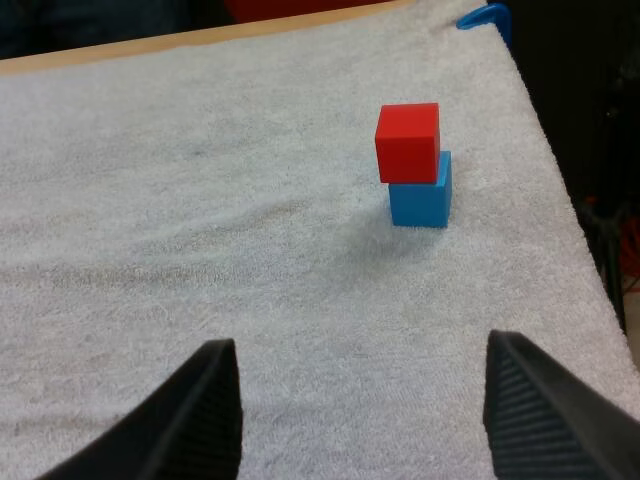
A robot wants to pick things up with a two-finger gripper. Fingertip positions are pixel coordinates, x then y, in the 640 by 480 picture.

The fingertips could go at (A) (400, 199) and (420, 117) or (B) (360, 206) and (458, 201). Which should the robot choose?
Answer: A

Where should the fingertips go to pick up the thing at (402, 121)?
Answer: [[365, 156], [453, 157]]

